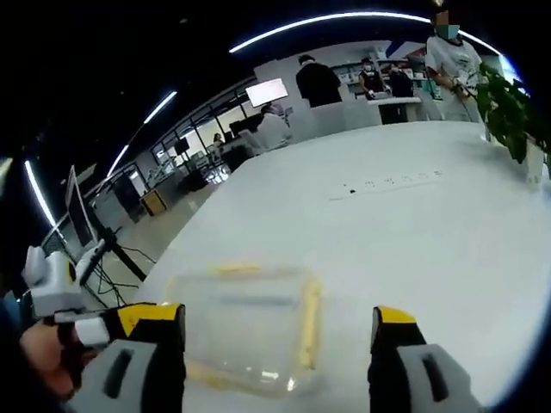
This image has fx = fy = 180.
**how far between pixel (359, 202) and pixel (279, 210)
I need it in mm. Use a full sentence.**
The actual distance between pixel (359, 202) and pixel (279, 210) is close to 164 mm.

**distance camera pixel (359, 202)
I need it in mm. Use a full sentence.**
The z-distance from the camera to pixel (359, 202) is 294 mm.

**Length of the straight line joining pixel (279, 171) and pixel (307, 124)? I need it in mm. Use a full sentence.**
Measured in 3D, the distance from pixel (279, 171) to pixel (307, 124) is 413 mm.

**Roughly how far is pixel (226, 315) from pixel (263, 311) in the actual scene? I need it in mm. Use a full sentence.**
The straight-line distance between pixel (226, 315) and pixel (263, 311) is 54 mm.

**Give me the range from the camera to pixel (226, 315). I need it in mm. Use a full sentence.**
Along the camera's viewing axis, pixel (226, 315) is 209 mm out.

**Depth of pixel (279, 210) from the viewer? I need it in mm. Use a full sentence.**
From the lens, pixel (279, 210) is about 379 mm away.

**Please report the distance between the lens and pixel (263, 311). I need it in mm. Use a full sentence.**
The camera sees pixel (263, 311) at a depth of 197 mm.

